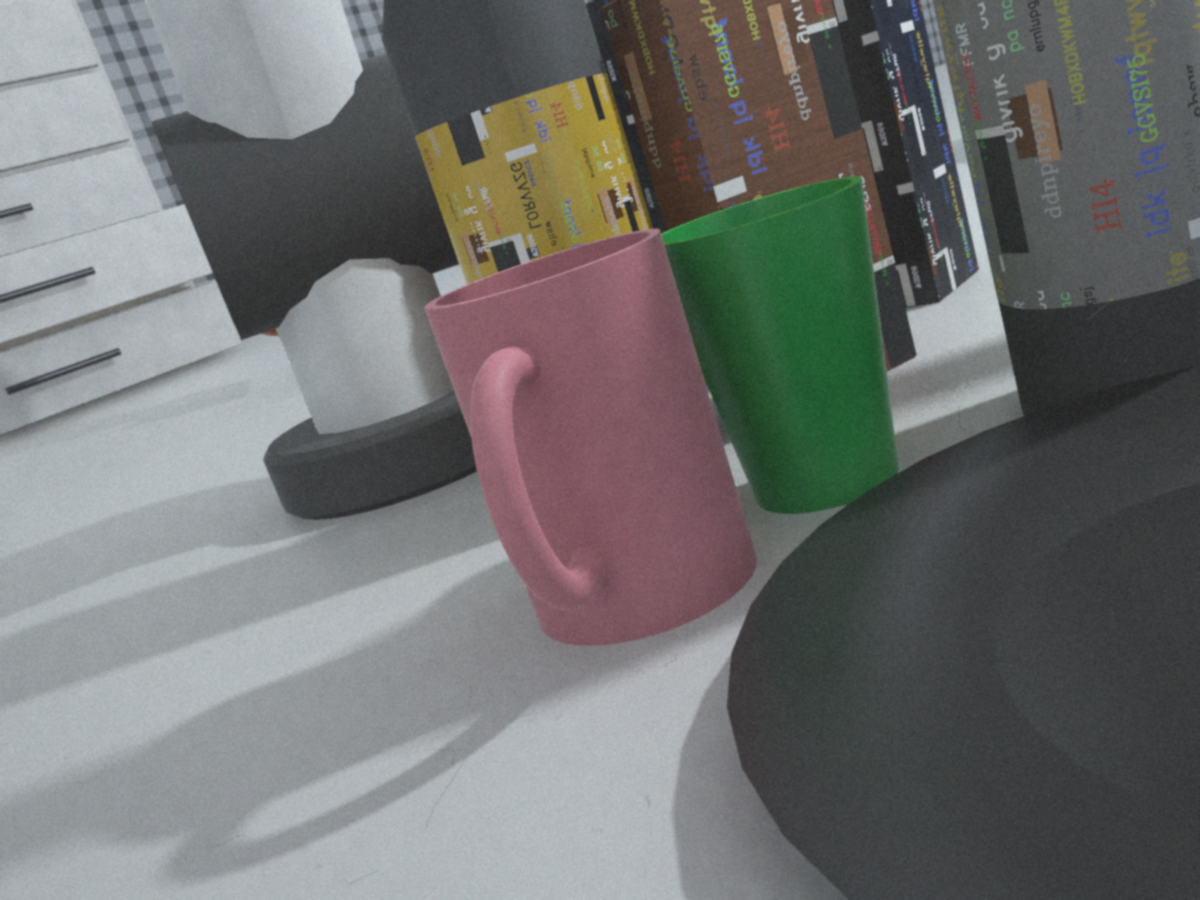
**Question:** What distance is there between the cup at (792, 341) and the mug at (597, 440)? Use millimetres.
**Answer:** 75

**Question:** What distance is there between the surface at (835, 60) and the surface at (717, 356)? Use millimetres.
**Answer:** 174

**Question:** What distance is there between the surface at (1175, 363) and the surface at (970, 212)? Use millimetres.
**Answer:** 500

